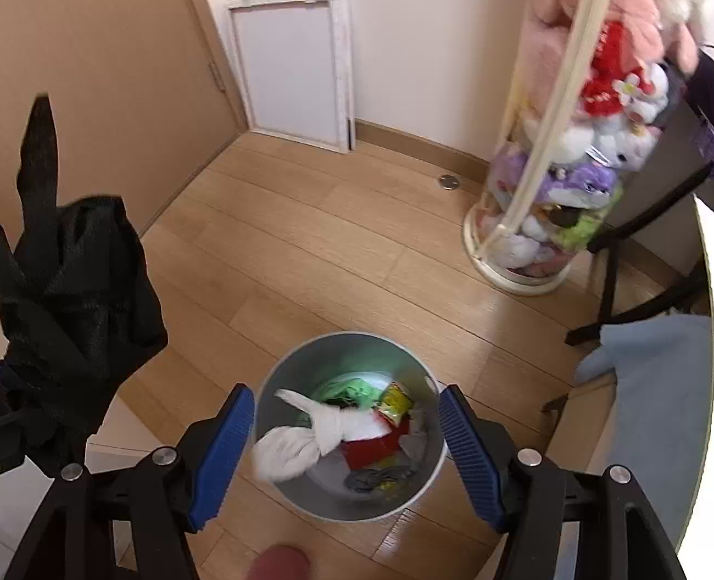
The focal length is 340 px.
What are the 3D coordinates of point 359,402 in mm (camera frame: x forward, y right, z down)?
(590, 5, 204)

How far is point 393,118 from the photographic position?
0.838 meters

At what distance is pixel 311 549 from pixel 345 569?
0.249 feet

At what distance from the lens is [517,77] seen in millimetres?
419

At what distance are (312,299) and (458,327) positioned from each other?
0.313 m

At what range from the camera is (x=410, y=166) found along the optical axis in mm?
894

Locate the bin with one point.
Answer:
[347, 501]

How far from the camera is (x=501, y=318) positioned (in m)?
0.676

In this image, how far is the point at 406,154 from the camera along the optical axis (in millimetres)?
914

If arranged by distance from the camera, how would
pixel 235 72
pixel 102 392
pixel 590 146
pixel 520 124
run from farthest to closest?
pixel 235 72 > pixel 520 124 > pixel 590 146 > pixel 102 392

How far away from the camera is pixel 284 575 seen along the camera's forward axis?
43.4 cm

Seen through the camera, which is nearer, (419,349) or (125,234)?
(125,234)

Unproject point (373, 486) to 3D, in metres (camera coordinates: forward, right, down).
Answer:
(0.510, 0.030, 0.336)

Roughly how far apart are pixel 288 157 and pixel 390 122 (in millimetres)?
320

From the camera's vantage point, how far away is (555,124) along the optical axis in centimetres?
36.7

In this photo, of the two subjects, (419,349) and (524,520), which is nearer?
(524,520)

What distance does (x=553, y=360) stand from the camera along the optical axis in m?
0.622

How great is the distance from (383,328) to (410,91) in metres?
0.582
